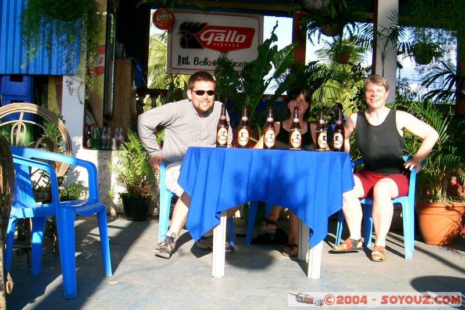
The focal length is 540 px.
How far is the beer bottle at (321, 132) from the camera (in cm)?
423.8
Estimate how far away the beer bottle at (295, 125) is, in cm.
413.3
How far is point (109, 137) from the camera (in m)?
6.96
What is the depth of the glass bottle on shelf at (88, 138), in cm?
684.4
